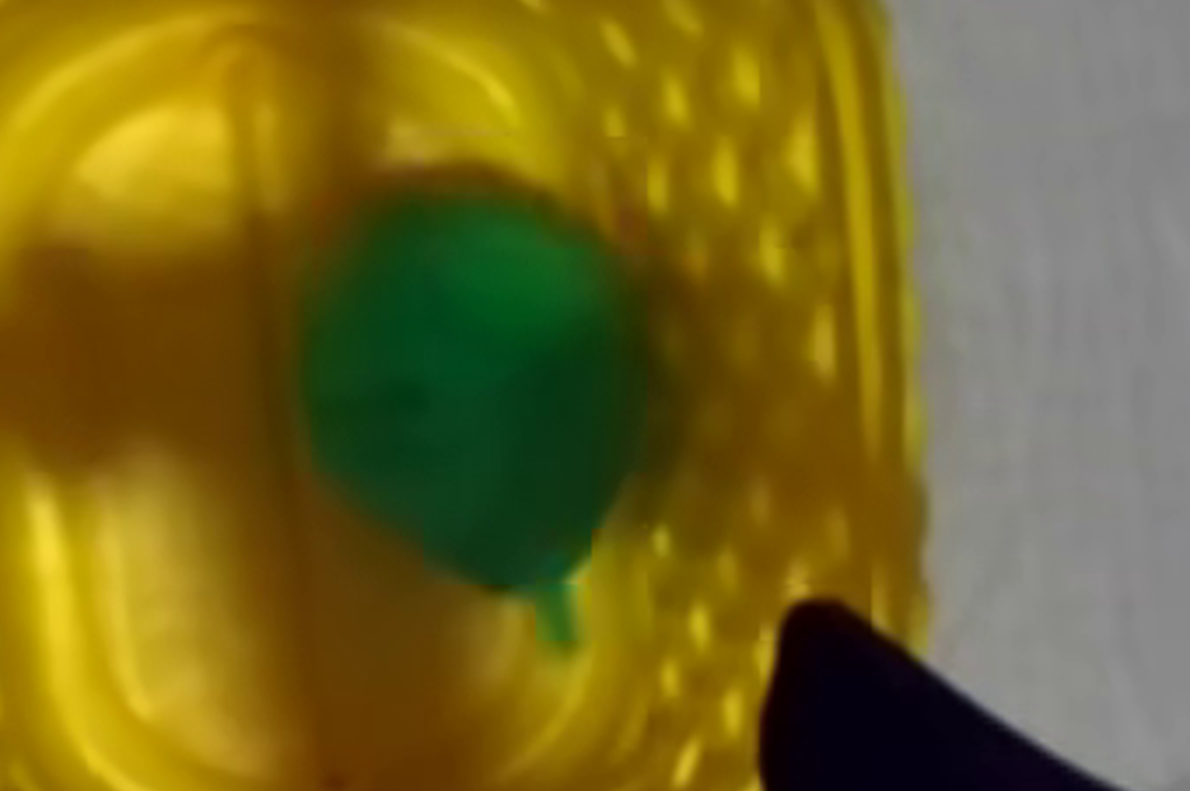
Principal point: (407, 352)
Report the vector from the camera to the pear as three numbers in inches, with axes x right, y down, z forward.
(0.5, 0.2, 10.1)

